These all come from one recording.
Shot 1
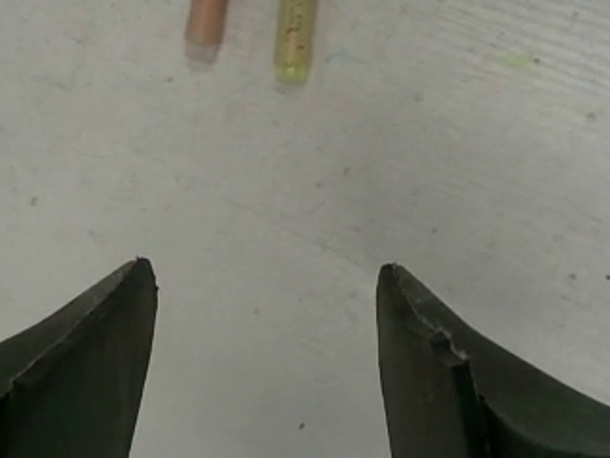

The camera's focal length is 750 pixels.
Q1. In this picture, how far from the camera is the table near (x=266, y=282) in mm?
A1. It's roughly 261 millimeters from the lens.

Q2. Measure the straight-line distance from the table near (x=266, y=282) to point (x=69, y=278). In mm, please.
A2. approx 78 millimeters

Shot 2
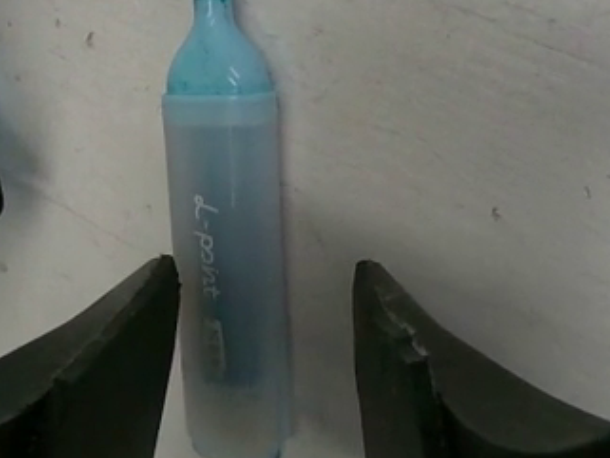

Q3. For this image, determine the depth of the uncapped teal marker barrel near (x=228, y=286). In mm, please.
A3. The camera is 148 millimeters from the uncapped teal marker barrel near (x=228, y=286).

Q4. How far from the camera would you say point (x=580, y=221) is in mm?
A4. About 132 millimeters.

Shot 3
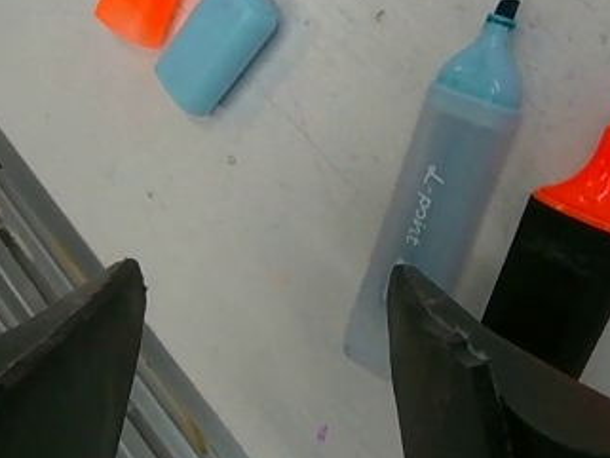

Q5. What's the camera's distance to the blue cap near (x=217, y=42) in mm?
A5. 214 millimeters, roughly.

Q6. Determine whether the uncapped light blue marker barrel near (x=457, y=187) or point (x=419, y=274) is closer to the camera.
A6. It looks like point (x=419, y=274) is nearer.

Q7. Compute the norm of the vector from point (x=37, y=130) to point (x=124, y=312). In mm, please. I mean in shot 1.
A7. About 174 millimeters, straight-line.

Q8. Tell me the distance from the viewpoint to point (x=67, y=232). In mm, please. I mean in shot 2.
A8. Approximately 180 millimeters.

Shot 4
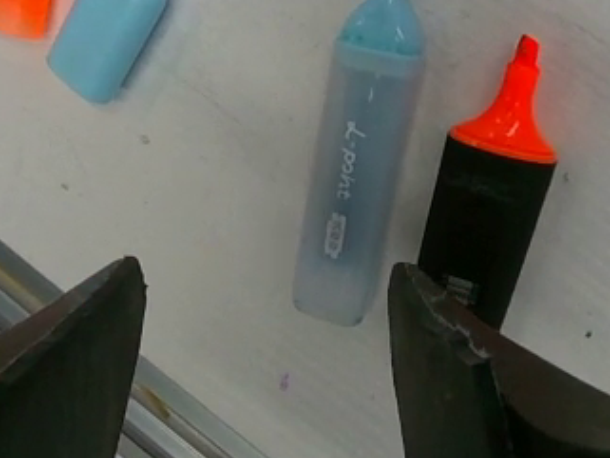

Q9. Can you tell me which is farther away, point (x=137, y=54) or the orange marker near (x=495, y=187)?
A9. Point (x=137, y=54) is more distant.

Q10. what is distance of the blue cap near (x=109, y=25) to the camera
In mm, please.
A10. Maybe 206 millimeters.

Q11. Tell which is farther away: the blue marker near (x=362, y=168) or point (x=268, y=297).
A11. point (x=268, y=297)

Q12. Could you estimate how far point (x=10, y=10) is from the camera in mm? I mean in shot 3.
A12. Close to 288 millimeters.

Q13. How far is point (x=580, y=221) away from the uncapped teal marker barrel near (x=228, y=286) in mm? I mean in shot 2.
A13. It comes to 67 millimeters.

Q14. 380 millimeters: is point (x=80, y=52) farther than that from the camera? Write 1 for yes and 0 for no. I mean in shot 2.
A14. 0

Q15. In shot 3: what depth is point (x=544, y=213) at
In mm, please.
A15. About 172 millimeters from the camera.

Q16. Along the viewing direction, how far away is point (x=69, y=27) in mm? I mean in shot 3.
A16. 271 millimeters.

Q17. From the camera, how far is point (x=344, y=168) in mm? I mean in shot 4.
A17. It's 197 millimeters away.

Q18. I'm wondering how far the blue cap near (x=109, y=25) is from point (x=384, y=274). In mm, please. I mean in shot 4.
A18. They're about 106 millimeters apart.

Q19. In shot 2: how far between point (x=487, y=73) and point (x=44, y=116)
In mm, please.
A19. It comes to 103 millimeters.

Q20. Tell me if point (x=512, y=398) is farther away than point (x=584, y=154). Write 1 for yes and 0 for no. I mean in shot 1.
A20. 0

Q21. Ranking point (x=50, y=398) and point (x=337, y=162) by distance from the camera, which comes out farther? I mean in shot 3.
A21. Looks like point (x=337, y=162).

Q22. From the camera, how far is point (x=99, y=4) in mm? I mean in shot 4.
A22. Roughly 206 millimeters from the viewpoint.

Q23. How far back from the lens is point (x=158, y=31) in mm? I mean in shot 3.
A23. Somewhere near 240 millimeters.

